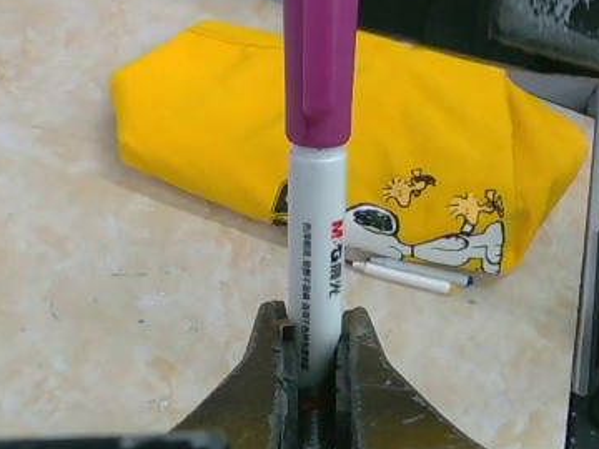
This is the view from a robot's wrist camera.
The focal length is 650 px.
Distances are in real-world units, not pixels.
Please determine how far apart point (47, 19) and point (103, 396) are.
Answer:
I'd say 388 mm.
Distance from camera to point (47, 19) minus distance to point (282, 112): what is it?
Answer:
Around 95 mm deeper.
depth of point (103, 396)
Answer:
Its depth is about 413 mm.
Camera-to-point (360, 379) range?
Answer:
It's about 99 mm away.
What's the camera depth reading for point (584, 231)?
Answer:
About 568 mm from the camera.
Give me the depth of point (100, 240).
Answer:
Estimated at 484 mm.
